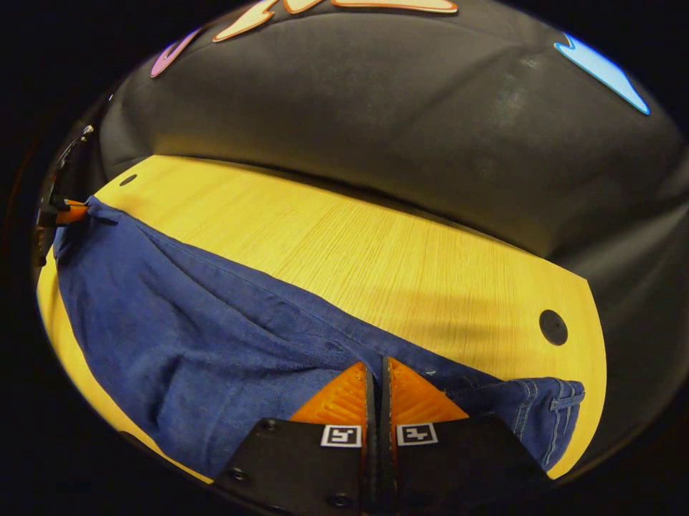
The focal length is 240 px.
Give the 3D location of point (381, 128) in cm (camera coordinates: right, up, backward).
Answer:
(3.2, 14.9, -19.7)

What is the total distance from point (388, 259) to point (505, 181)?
0.562 feet

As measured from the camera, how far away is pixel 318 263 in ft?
0.685

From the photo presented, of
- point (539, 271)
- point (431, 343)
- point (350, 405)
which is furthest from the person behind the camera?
point (539, 271)

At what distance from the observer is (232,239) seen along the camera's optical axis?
21.6 cm

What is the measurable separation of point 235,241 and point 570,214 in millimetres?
411

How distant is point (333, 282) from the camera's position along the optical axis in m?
0.196

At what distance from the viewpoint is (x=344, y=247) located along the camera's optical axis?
22.6cm

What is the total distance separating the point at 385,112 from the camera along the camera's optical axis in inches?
6.98

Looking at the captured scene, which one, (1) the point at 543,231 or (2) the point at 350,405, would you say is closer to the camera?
(2) the point at 350,405

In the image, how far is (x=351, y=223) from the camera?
24.9cm

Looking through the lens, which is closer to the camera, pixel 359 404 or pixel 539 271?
pixel 359 404

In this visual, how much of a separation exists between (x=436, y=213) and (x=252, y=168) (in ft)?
0.904

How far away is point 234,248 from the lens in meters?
0.210

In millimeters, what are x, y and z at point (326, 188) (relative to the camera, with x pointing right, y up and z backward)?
(-25, 103, -288)

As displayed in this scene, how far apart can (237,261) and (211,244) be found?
0.044 m

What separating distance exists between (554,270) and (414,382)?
1.034ft

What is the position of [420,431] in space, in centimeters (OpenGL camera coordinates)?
(2.4, -7.3, -5.8)

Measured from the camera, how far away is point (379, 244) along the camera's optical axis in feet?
0.769

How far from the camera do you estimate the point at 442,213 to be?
0.272 m

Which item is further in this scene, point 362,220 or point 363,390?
point 362,220

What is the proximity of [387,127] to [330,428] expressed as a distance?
262 millimetres

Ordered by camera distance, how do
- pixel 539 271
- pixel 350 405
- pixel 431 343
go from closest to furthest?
pixel 350 405
pixel 431 343
pixel 539 271
